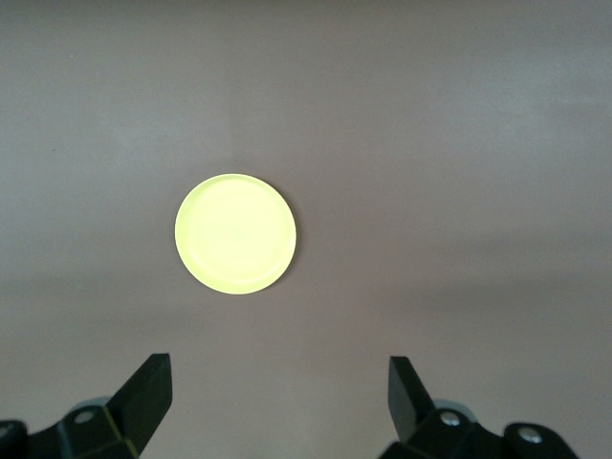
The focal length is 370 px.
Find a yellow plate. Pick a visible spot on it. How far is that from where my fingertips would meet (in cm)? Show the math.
Where the fingertips would meet: at (284, 365), depth ≈ 16.4 cm
Yellow plate: at (234, 229), depth ≈ 56.5 cm
Ahead = object depth - fingertip depth = 56.5 - 16.4 = 40.1 cm
Right of the fingertips ≈ -10.1 cm
Down from the fingertips ≈ -6.3 cm
Total distance = sqrt(ahead^2 + right^2 + down^2) = sqrt(40.1^2 + (-10.1)^2 + (-6.3)^2) = 41.8 cm
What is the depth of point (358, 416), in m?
0.605
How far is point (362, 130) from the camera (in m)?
0.540
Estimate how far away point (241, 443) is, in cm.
62.4
